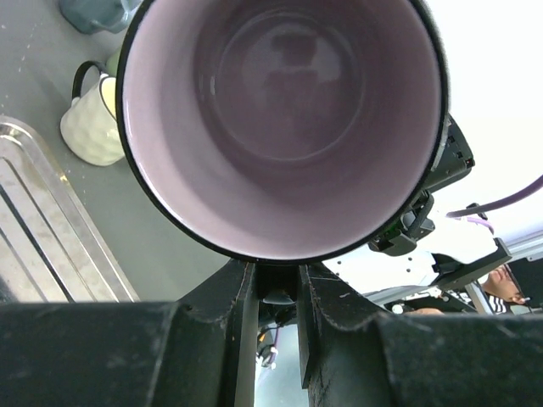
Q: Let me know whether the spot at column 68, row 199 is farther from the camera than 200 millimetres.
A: yes
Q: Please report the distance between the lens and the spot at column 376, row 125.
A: 117 millimetres or so.
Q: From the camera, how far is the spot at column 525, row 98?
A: The depth is 637 millimetres.
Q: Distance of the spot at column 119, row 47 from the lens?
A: 599 millimetres or so.
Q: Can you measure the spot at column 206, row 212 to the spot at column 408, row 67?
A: It comes to 75 millimetres.
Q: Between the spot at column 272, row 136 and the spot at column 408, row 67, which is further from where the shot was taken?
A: the spot at column 272, row 136
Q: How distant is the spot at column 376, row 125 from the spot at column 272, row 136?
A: The distance is about 44 millimetres.
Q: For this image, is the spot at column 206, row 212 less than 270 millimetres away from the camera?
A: yes
